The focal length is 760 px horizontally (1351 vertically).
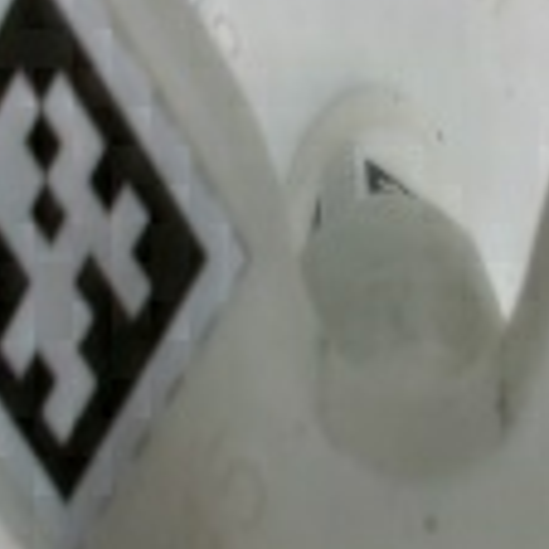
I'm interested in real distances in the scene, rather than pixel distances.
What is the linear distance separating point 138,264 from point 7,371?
13 mm

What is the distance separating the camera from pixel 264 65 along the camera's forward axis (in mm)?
164

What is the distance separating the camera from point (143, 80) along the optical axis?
62 mm

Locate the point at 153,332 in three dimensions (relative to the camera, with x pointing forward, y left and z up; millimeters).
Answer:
(66, 10, -3)

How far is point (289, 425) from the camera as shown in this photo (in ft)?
0.218

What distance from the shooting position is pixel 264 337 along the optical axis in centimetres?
6.5

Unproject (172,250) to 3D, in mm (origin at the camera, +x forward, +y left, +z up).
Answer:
(64, 8, 1)

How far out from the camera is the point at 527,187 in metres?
0.164

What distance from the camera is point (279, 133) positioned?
16.6 centimetres

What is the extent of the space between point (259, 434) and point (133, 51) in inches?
0.82

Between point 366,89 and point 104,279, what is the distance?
10.6 cm

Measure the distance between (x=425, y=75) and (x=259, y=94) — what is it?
3.5 cm

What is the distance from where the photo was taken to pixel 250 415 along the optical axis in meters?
0.067

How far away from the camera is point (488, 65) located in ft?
0.529

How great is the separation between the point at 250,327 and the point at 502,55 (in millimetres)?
113

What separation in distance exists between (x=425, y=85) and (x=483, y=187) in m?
0.018

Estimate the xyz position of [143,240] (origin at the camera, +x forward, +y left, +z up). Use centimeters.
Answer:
(6.5, 1.1, 0.2)

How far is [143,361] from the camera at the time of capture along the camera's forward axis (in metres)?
0.066
